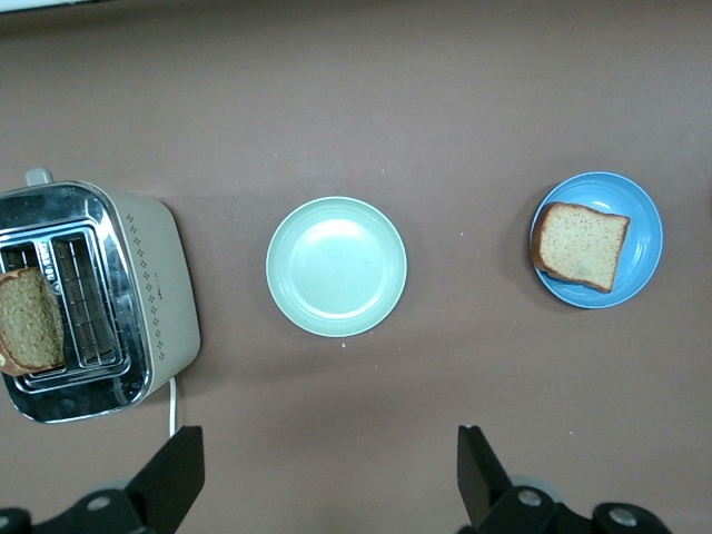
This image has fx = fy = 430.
> Depth to the pale green plate at pixel [336, 266], please. Use centimeters. Round it. Number only.
63
> What distance separates the blue plate at pixel [640, 238] from the camera? Use centimeters. Round it. Number only.
63
> the toaster at pixel [146, 289] further from lens than point [339, 350]
Return a boolean.
false
> how far the blue plate at pixel [640, 238] from the pale green plate at pixel [336, 266]
Use centimeters. Round it. Number only.
45
> Checking: how far is point [366, 299] from my camera right now? Use centimeters. Round it. Number only.
63
> What's the z-distance of point [11, 287] from the camera? Use centimeters. Round it. Number only.
42
